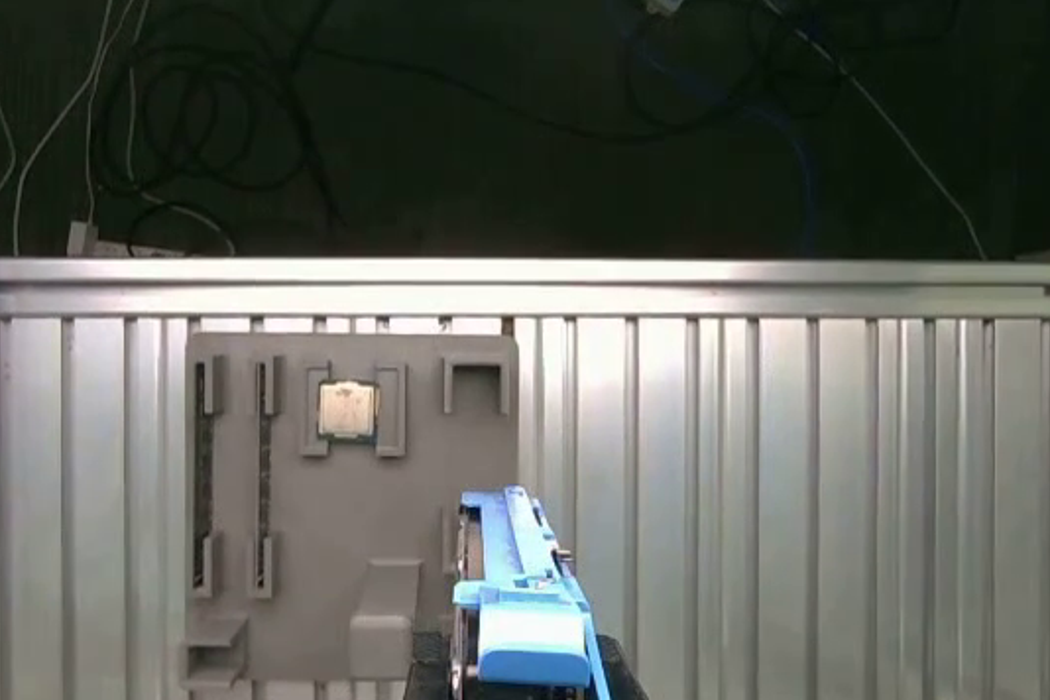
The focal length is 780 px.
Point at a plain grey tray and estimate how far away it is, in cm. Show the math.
Location: (349, 516)
Opposite edges: (348, 681), (352, 335)
Apparent span = √((352 − 348)² + (681 − 335)²) = 346 px
Real span ≈ 21.8 cm
Distance = focal length × real span ÷ apparent span = 780 × 21.8 ÷ 346 = 49.1 cm
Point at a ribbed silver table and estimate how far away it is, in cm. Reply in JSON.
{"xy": [791, 478], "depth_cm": 50.8}
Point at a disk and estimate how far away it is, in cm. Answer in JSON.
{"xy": [520, 604], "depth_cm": 13.2}
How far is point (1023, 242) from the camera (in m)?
1.385
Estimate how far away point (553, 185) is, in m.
1.350
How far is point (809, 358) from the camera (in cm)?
50.8
